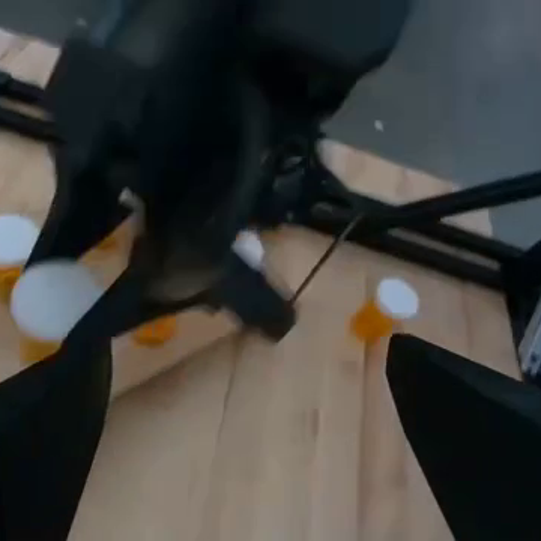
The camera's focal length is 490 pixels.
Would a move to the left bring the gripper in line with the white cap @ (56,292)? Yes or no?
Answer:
yes
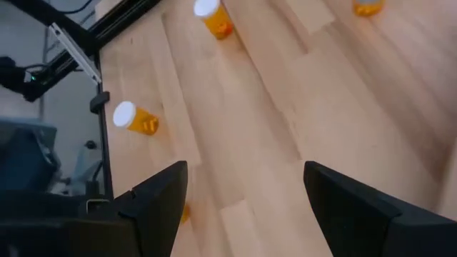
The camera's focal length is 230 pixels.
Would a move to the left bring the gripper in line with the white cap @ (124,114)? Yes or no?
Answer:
yes
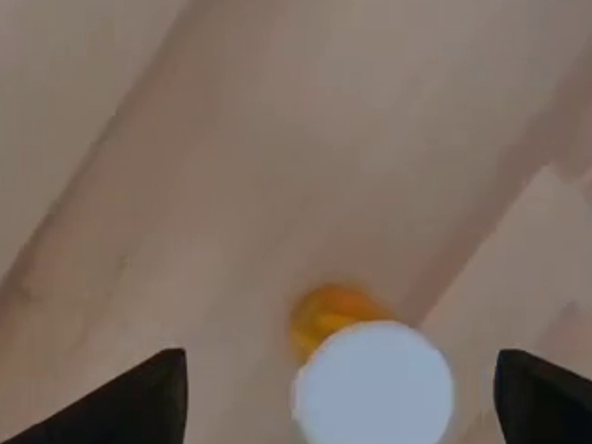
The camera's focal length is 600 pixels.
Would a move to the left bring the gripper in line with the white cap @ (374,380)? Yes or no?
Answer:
no
